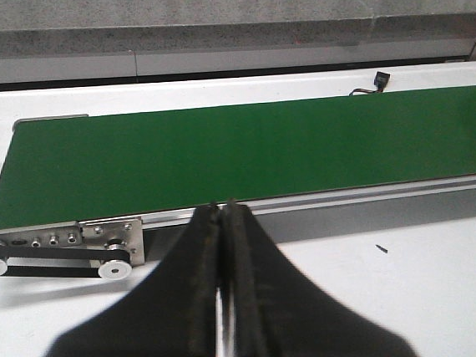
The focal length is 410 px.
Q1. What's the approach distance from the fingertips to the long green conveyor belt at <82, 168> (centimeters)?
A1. That'd be 27.3 centimeters.

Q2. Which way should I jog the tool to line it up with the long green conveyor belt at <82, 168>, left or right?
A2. Hmm, left.

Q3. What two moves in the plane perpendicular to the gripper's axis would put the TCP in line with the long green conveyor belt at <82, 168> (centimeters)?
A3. You'd move 13.2 centimeters to the left and 9.6 centimeters down.

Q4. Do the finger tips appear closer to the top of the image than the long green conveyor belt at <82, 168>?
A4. No.

